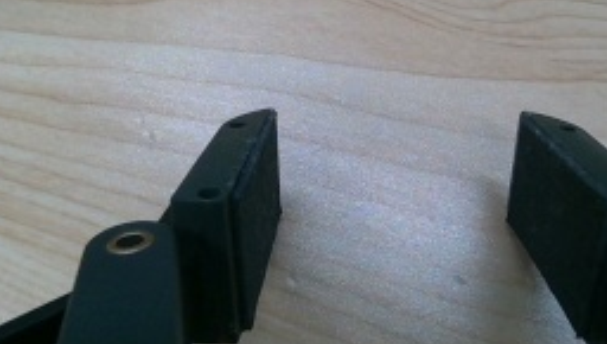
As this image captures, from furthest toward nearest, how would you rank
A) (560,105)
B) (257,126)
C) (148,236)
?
(560,105)
(257,126)
(148,236)

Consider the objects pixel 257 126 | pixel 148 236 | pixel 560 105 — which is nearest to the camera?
pixel 148 236

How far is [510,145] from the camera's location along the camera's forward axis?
0.11 metres

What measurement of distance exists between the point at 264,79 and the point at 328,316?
0.06 meters

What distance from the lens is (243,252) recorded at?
2.85 inches

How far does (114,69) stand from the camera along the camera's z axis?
0.13 metres

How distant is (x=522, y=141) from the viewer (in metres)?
0.09

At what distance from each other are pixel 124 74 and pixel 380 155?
0.07 m

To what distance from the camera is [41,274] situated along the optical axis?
0.11 meters

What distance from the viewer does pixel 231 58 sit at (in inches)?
5.08

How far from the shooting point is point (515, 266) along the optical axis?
0.10 m

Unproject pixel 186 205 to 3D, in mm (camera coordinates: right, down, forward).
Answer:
(-15, 4, 69)

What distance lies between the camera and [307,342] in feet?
0.33

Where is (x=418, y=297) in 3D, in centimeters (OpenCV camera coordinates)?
(2.3, 2.4, 10.1)

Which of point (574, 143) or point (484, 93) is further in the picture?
point (484, 93)

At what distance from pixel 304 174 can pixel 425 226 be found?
0.093 feet

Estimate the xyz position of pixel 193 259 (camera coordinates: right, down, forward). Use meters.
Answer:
(-0.014, 0.012, 0.071)

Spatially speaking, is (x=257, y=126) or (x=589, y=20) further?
(x=589, y=20)

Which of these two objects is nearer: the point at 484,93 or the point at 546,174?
the point at 546,174

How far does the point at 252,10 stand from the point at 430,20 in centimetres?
4.7

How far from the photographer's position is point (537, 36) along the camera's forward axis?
12.5cm

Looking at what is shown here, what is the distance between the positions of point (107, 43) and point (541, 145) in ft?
0.35

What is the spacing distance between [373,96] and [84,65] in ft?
0.23
